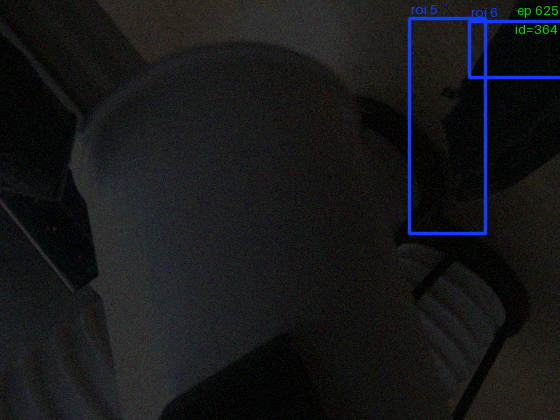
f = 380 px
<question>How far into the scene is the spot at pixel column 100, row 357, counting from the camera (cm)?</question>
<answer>About 16.7 centimeters.</answer>
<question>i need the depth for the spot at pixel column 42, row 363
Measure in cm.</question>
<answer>About 17.2 centimeters.</answer>
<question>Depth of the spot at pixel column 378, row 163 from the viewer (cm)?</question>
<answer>About 21.6 centimeters.</answer>
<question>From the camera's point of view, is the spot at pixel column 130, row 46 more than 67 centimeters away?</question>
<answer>Yes.</answer>
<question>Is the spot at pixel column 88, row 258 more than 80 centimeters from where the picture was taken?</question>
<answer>Yes.</answer>
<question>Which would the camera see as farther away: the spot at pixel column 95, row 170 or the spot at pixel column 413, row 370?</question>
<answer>The spot at pixel column 95, row 170.</answer>
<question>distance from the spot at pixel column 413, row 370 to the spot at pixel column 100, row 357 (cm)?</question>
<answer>About 15.0 centimeters.</answer>
